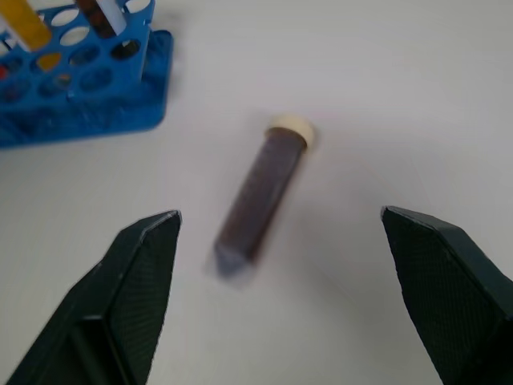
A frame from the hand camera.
- Judging by the image, how wide do you think the brown tube @ <261, 192> is? Tell me briefly.
- About 2.8 cm across.
- Along whichever side is longest, how long is the brown tube @ <261, 192>? Answer in a sentence.
- It's 11.8 cm long.
- If I'm looking through this camera, how far away is the brown tube @ <261, 192>? Tell me briefly.
- Estimated at 19.7 cm.
